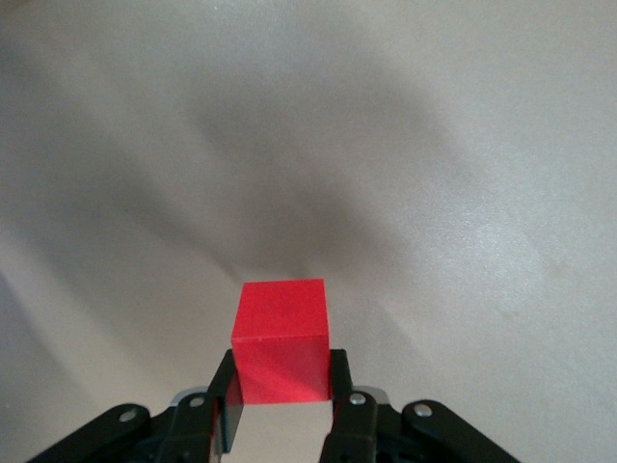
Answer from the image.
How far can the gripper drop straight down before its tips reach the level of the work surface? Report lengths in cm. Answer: 6.4cm.
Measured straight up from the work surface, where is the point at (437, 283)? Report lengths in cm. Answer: 0.0cm.
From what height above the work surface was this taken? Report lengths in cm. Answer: 20.4cm.
